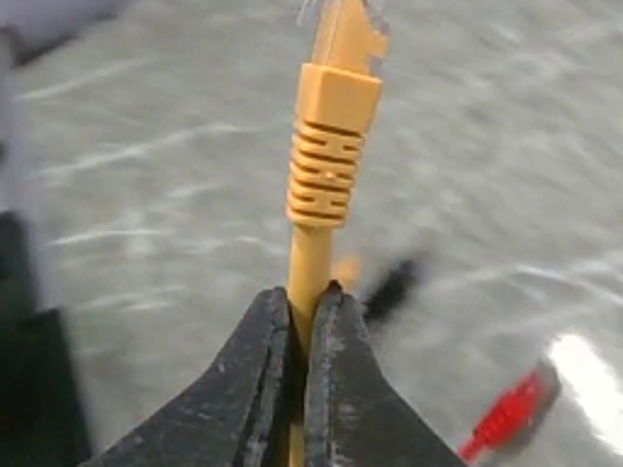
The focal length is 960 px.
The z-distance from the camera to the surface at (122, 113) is 60.3cm.
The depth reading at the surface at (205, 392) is 10.2cm.
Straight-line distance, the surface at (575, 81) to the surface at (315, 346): 40.3cm.
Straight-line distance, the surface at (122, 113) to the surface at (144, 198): 7.8cm.
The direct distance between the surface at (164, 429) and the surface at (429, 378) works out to 33.9cm.
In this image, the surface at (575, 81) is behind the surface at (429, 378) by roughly 6.6cm.
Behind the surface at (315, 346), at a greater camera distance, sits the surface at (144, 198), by 43.2cm.
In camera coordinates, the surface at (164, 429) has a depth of 9.3cm.
